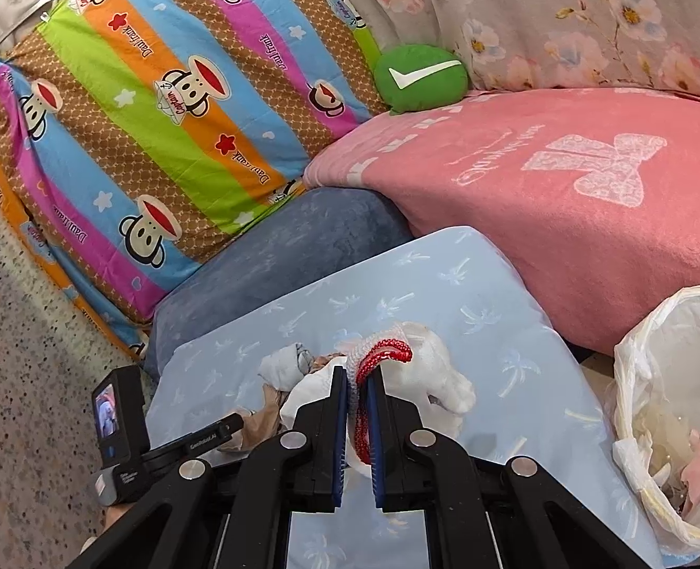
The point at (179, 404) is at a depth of 48.1 centimeters.
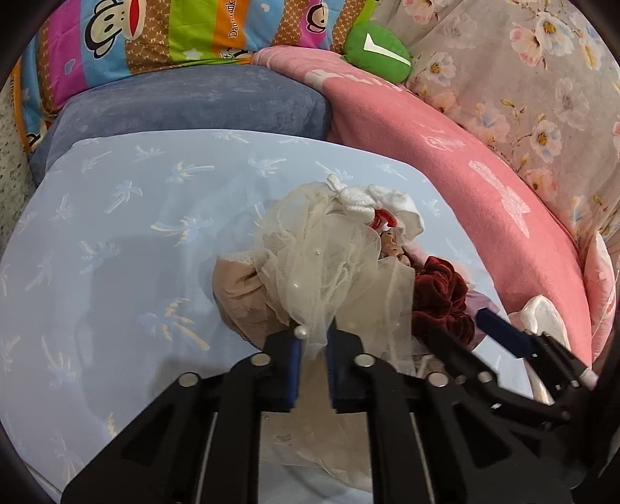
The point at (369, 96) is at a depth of 50.2 centimeters.
